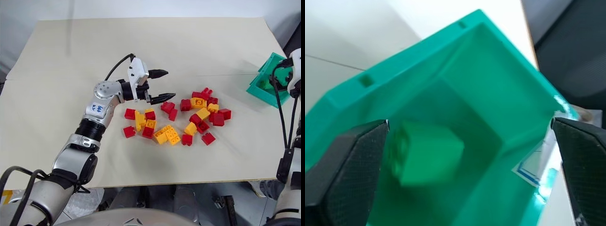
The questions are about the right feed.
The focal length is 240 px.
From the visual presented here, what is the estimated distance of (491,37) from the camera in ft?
0.71

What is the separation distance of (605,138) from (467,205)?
187 mm

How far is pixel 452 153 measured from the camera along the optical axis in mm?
208

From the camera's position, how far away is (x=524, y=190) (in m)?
0.19

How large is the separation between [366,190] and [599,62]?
3.111 feet

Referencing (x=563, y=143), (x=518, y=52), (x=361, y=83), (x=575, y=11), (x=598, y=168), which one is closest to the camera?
(x=598, y=168)

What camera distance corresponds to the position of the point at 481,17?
214mm

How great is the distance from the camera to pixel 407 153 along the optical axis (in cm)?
18.5

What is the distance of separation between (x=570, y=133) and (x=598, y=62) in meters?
0.90

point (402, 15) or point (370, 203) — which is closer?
point (370, 203)

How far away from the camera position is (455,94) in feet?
0.93

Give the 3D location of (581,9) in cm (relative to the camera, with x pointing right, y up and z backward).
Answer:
(42.0, 34.5, -77.8)

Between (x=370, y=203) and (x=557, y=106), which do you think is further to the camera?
(x=557, y=106)

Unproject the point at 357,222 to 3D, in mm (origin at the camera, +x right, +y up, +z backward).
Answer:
(-29, -33, -73)

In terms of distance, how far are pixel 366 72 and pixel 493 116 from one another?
0.18 meters

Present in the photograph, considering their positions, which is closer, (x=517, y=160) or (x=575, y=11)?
(x=517, y=160)

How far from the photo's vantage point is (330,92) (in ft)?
0.38

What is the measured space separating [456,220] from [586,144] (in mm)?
180

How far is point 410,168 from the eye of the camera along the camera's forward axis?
0.620 ft

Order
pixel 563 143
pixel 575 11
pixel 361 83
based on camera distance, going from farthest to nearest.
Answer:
pixel 575 11
pixel 361 83
pixel 563 143

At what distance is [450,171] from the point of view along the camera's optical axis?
0.21 m

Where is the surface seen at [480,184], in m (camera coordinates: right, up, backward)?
(0.027, -0.075, -0.253)

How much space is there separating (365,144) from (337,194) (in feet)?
0.07
